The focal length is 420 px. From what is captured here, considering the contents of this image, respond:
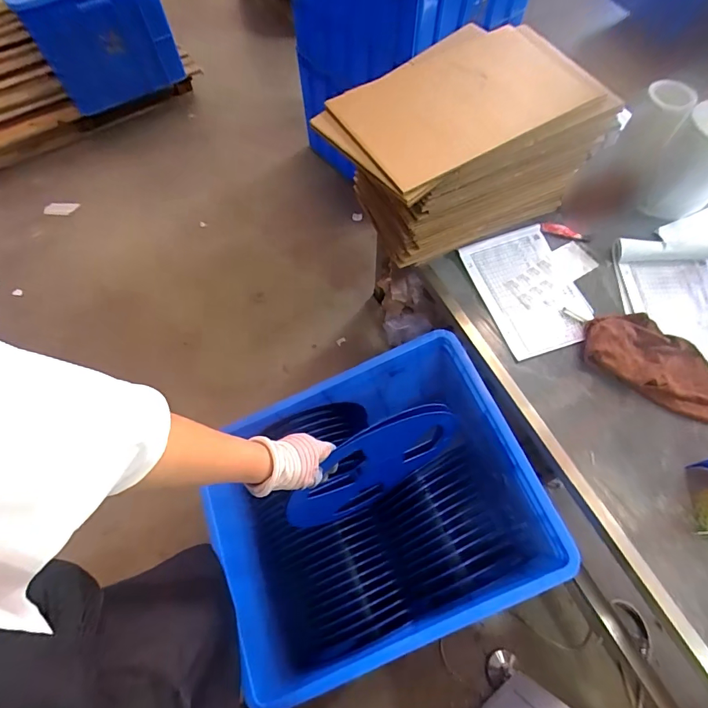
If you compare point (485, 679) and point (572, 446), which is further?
point (485, 679)

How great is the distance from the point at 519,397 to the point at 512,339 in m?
0.12

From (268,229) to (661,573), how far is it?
1507 mm

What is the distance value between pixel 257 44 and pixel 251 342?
1561 mm

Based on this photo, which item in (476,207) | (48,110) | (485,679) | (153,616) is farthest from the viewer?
(48,110)

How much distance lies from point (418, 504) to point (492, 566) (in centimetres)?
16.4

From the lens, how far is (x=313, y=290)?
1529 mm

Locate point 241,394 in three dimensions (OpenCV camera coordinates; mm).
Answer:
(-368, 132, 1378)

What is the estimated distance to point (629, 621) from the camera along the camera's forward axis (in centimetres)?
102.9

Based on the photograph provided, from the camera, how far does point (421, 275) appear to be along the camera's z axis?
3.228 ft

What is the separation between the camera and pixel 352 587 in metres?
0.78

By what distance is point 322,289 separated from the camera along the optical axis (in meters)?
1.54

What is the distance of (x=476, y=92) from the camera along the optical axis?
744 mm

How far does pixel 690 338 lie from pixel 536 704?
0.75 metres

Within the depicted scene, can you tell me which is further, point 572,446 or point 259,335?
point 259,335

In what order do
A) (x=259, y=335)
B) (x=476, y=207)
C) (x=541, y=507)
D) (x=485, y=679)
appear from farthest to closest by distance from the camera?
(x=259, y=335)
(x=485, y=679)
(x=476, y=207)
(x=541, y=507)

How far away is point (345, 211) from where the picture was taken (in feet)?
5.16

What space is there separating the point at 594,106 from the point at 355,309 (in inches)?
34.43

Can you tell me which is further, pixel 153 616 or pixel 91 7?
pixel 91 7

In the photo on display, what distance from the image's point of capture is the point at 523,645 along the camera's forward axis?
3.424 ft

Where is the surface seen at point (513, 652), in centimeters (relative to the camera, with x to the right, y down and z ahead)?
(38.9, 73.0, 103.1)

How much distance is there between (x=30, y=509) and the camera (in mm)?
214

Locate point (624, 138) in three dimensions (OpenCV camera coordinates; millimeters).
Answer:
(645, -514, 1003)
